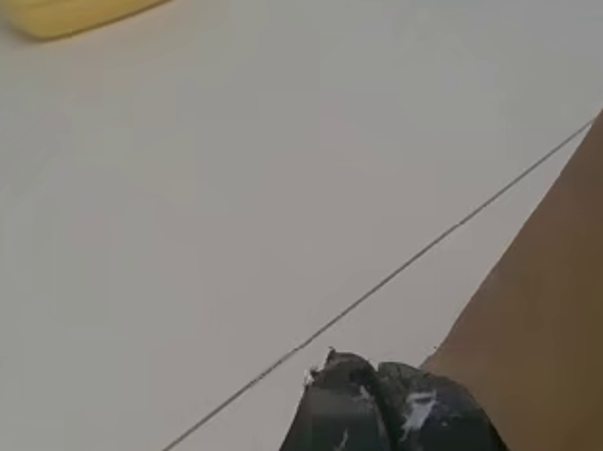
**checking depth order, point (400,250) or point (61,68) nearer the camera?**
Point (400,250)

